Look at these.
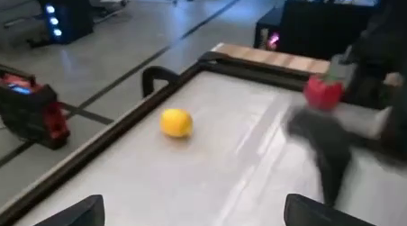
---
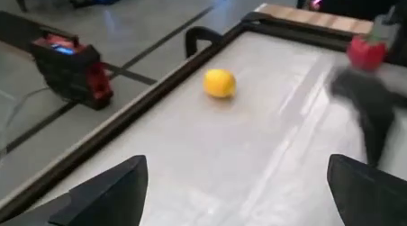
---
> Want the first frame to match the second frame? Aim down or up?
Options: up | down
down
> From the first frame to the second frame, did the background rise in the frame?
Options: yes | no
yes
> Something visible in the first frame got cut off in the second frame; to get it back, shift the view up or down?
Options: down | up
up
